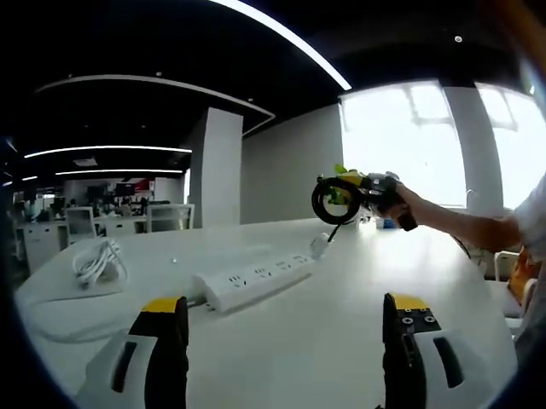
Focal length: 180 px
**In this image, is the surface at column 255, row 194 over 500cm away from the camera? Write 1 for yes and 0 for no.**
0

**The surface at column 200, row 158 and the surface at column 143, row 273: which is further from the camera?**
The surface at column 200, row 158.

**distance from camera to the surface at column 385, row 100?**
187cm.

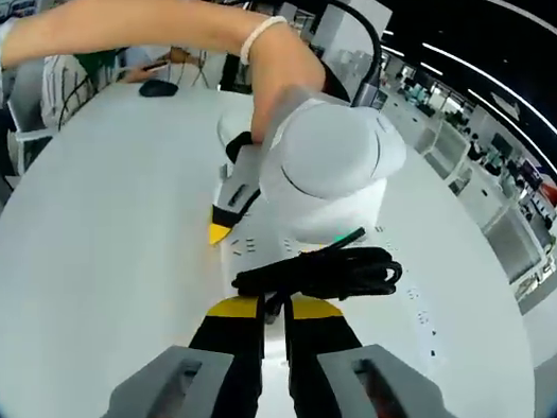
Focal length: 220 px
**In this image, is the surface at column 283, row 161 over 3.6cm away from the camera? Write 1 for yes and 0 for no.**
1

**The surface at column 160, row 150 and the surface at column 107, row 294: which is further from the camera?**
The surface at column 160, row 150.

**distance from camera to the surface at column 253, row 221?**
25cm.

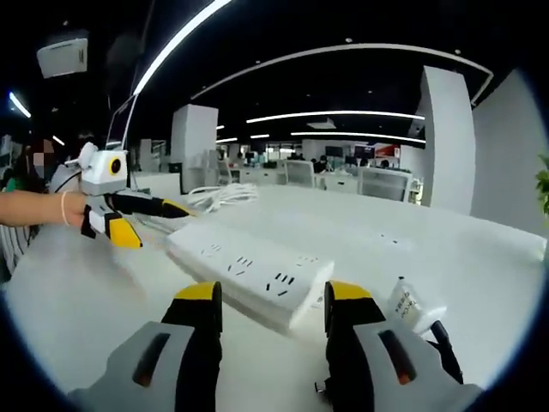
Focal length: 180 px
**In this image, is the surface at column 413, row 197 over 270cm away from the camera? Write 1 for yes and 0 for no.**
0

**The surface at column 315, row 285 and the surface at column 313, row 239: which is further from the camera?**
The surface at column 313, row 239.

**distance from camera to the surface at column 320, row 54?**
199cm.

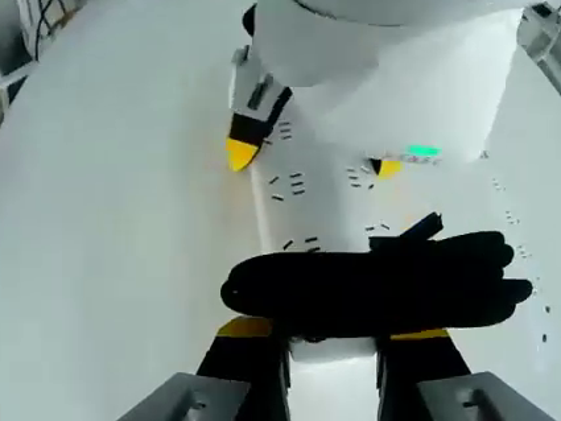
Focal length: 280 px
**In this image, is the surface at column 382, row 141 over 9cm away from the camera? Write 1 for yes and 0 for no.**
0

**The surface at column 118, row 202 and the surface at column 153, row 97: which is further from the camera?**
The surface at column 153, row 97.

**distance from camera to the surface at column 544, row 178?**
27cm.

